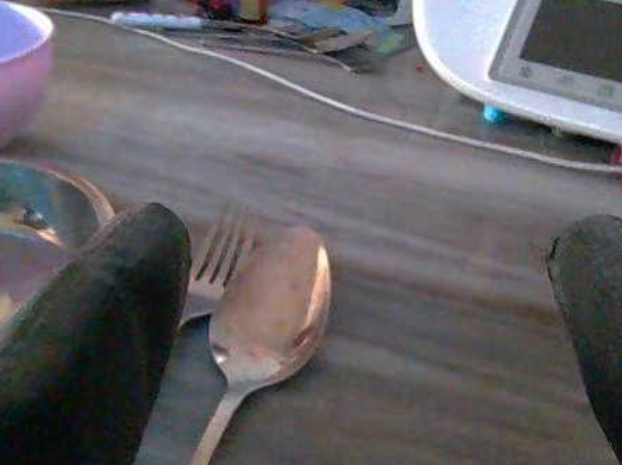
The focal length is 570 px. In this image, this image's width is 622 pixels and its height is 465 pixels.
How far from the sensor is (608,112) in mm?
312

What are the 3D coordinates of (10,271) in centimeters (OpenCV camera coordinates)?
(-10.8, 1.4, 20.5)

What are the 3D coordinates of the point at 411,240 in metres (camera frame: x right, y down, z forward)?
(0.043, 0.003, 0.244)

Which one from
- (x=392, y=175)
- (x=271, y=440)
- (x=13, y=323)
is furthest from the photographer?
(x=392, y=175)

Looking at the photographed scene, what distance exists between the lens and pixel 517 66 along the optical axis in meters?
0.336

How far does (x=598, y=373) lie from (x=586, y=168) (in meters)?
0.259

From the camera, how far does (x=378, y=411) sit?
0.172m

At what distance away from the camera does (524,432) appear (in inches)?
6.59

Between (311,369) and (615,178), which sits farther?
(615,178)

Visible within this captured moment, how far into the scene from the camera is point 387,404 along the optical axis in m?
0.174

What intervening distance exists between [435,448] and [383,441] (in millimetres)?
15

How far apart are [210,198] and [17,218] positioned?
79 mm

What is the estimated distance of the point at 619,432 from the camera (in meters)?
0.078

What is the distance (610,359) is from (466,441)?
0.095m

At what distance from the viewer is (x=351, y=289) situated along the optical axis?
21.5 centimetres

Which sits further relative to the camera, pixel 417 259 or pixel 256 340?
pixel 417 259

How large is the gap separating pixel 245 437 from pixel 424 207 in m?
0.146

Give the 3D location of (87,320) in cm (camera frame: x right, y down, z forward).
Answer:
(-2.6, 1.0, 6.6)

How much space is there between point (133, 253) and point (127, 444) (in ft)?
0.083

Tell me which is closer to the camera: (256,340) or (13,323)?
(13,323)

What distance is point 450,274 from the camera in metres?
0.227

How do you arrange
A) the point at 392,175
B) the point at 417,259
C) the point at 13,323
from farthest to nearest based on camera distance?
the point at 392,175, the point at 417,259, the point at 13,323

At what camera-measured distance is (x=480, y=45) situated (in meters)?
0.346
